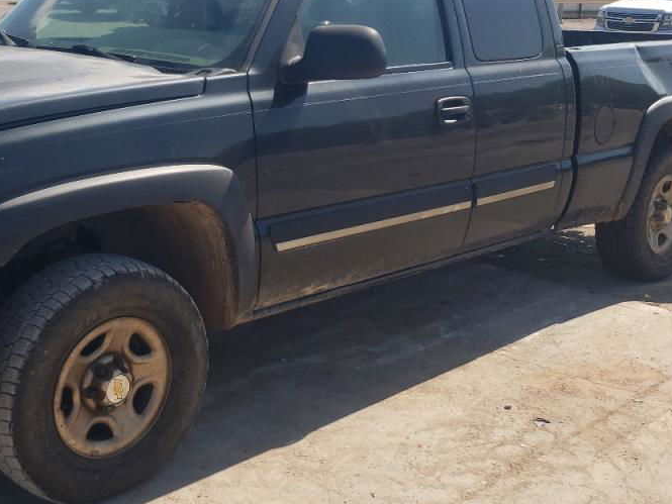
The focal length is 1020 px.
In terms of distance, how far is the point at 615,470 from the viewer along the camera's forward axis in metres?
3.89

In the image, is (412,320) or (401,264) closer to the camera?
(401,264)

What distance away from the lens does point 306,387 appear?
4.45 metres

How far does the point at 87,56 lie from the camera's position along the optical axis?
3859mm

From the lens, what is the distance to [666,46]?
587 centimetres

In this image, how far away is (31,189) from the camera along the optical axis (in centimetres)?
296

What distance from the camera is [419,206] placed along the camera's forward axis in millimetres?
4354

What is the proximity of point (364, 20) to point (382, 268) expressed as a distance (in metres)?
1.03

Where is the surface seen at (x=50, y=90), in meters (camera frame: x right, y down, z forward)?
(-0.91, -0.52, 3.17)

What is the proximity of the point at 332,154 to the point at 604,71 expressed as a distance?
2.08 metres

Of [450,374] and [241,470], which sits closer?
[241,470]

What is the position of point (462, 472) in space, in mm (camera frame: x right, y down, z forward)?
(447, 790, 3789)

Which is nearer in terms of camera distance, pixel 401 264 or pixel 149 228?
pixel 149 228

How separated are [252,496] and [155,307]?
74cm

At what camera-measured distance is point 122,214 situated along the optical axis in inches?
140

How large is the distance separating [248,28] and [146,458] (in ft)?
5.25

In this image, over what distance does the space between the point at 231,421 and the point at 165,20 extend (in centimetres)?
162

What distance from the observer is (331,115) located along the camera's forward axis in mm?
3905

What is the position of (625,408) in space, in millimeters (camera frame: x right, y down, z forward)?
(1187, 645, 4432)

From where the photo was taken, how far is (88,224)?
3.44 meters

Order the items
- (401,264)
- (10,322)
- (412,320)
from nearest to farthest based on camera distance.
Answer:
(10,322)
(401,264)
(412,320)

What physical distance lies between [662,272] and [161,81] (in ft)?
12.5

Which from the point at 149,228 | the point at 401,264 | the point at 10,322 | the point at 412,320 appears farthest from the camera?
the point at 412,320
